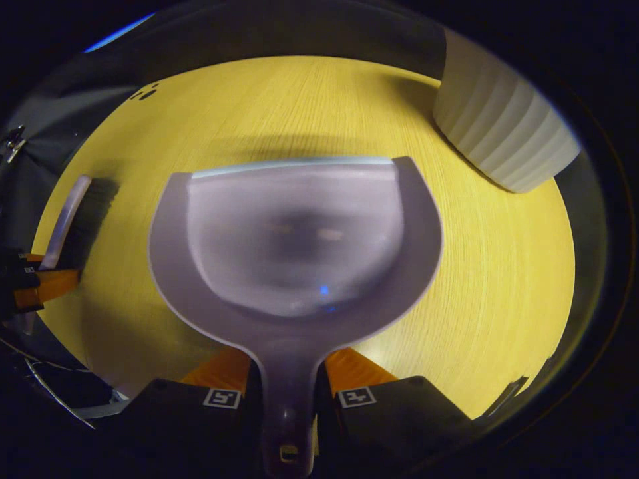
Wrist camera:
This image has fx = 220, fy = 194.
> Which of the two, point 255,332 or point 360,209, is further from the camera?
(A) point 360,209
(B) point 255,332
(A)
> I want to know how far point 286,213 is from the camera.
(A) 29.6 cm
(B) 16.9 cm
(B)
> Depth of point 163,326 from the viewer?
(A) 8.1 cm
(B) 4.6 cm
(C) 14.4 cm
(C)
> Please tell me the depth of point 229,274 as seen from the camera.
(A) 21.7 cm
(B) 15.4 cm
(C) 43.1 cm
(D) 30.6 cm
(B)
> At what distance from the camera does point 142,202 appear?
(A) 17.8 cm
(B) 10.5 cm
(A)
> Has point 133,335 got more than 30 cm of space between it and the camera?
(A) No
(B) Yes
(A)
